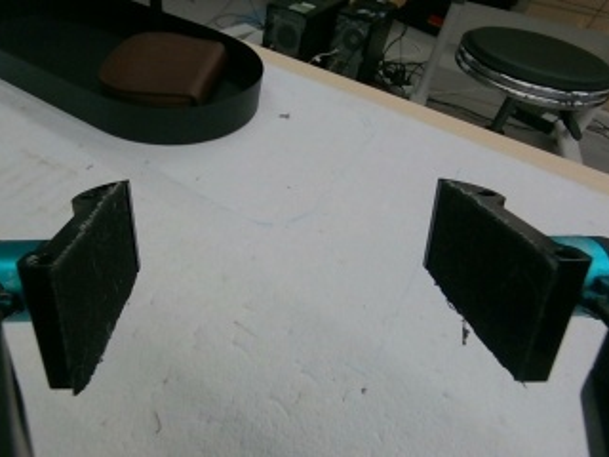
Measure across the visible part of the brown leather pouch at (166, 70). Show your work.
Physical size: about 8.7 cm
Edges: (107, 58), (216, 80)
Size in pixels = sqrt((216 - 107)^2 + (80 - 58)^2) = 111 px
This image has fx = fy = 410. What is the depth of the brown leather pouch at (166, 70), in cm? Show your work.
Distance from the camera = focal length * physical size / size in pixels = 410 * 8.7 / 111 = 32.1 cm
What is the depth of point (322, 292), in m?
0.22
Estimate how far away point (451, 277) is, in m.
0.10
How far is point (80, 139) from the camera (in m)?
0.29
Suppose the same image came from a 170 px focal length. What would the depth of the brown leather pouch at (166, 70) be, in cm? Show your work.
Distance from the camera = focal length * physical size / size in pixels = 170 * 8.7 / 111 = 13.3 cm
